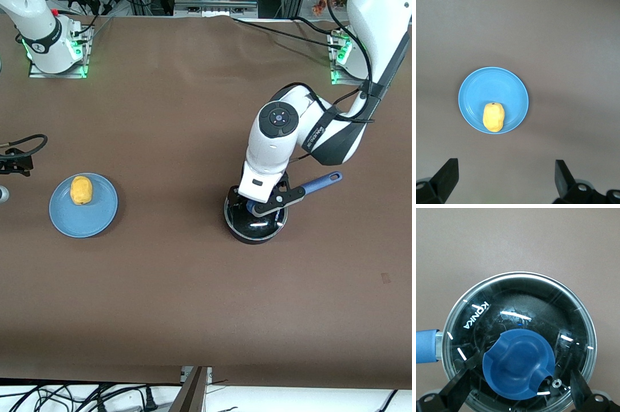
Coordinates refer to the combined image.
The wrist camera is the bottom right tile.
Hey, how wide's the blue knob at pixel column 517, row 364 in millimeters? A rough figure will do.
51 millimetres
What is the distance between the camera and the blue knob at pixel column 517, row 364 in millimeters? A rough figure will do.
147 millimetres
